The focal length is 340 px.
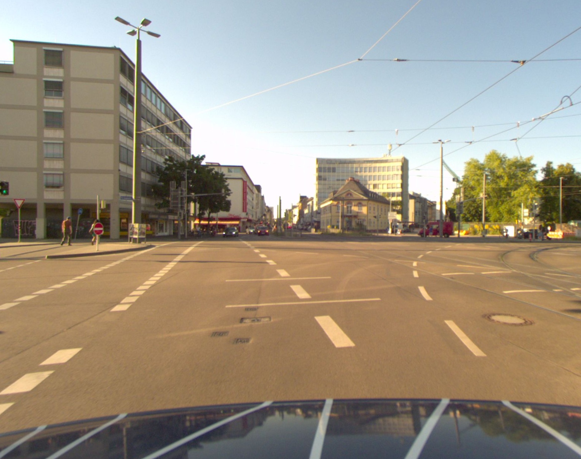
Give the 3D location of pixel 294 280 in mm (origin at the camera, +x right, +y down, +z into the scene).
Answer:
(217, 1489, 10049)

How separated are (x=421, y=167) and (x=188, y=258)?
14260mm

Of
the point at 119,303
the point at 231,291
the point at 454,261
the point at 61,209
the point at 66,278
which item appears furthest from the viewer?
the point at 61,209

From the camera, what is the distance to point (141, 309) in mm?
7281

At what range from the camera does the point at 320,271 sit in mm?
11690

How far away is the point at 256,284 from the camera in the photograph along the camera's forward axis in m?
9.61

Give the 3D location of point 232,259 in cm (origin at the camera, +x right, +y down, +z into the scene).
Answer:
(-246, 134, 1585)

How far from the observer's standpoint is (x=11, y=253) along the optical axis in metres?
18.6

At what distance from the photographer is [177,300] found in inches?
313

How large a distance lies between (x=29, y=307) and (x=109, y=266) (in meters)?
6.44

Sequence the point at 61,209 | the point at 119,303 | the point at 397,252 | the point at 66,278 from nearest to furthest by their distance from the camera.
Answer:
the point at 119,303, the point at 66,278, the point at 397,252, the point at 61,209

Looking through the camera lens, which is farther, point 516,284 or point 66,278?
point 66,278

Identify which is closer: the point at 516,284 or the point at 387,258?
the point at 516,284

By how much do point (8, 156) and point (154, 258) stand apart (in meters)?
30.8

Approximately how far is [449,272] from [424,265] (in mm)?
2336

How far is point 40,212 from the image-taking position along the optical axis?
37439 millimetres

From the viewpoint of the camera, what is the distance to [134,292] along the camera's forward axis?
8964 millimetres

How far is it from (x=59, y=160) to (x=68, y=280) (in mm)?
32170

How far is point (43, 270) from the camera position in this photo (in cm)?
1318

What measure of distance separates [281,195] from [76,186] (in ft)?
93.7

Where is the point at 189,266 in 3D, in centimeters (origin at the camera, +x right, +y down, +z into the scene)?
(-368, 140, 1353)

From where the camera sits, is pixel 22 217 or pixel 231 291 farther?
pixel 22 217

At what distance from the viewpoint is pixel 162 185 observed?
45.1 meters
